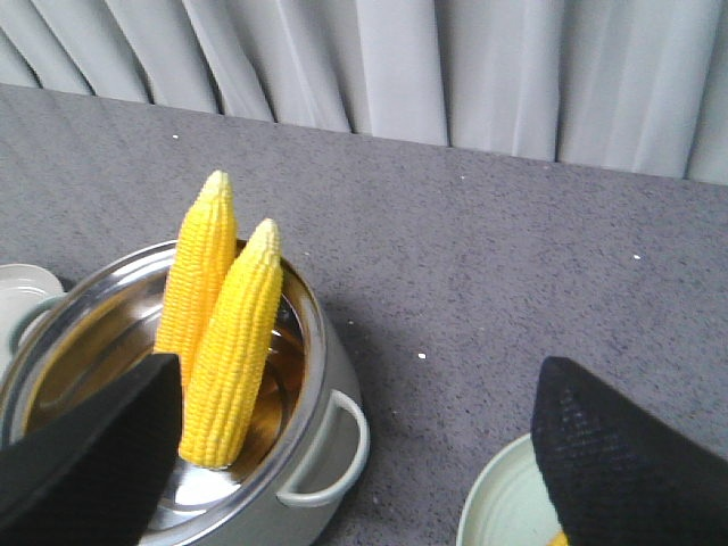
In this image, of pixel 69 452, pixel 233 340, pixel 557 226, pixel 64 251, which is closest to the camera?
pixel 69 452

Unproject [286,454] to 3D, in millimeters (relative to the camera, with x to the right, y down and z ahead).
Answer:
(-47, 117, 336)

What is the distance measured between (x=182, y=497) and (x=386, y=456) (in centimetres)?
15.8

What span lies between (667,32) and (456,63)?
0.652 ft

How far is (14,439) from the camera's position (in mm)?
382

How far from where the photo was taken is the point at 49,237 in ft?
2.329

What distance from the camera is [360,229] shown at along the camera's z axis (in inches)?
24.93

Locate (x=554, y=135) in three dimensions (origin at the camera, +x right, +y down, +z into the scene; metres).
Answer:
(0.207, -0.133, 0.620)

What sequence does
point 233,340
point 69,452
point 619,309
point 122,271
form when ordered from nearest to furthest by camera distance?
point 69,452 < point 233,340 < point 122,271 < point 619,309

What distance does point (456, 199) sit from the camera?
0.641 metres

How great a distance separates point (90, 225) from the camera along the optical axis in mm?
712

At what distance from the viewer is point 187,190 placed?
72.6 cm

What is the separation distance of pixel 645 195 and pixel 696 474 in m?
0.591

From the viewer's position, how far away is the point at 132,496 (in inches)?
3.79

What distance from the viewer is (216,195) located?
1.358 feet

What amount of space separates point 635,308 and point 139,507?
503 mm

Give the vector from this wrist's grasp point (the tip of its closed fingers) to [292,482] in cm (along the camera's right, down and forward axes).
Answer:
(-4.3, 10.4, 21.7)

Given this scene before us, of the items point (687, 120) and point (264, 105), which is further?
point (264, 105)

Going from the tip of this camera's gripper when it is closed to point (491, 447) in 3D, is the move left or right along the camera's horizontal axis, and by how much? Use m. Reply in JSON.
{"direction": "right", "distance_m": 0.102}

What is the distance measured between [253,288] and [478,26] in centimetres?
36.2

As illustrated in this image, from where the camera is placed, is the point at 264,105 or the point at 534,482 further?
the point at 264,105

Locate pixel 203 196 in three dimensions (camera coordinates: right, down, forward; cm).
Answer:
(-11.9, -4.5, 41.6)

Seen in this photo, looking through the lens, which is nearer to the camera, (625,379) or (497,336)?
(625,379)

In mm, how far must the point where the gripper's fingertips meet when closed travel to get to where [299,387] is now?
342

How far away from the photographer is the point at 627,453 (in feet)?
0.283

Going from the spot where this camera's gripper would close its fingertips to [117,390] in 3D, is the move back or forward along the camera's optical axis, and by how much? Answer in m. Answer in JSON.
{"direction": "back", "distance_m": 0.023}

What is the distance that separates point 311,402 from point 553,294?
28.8 cm
